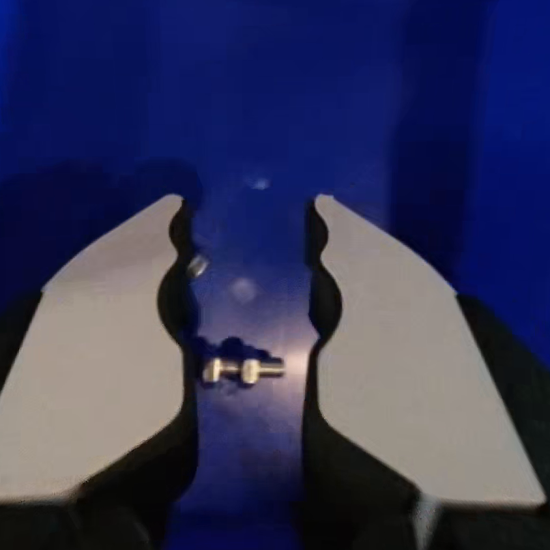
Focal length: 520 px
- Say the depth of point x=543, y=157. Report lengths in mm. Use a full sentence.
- From where the picture was taken, point x=543, y=157 is about 196 millimeters away.
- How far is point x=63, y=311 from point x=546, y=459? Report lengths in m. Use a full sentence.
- Taking depth into account, point x=63, y=311 and point x=546, y=459 are 0.075 meters apart.
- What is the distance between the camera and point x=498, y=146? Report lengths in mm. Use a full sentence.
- In this image, the depth of point x=498, y=146 is roughly 217 millimeters.
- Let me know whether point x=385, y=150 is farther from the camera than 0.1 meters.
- Yes.
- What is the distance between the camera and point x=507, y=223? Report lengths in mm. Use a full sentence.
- The z-distance from the camera to point x=507, y=223 is 210 millimeters.
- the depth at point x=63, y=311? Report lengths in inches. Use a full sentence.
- Point x=63, y=311 appears at a camera distance of 3.5 inches.
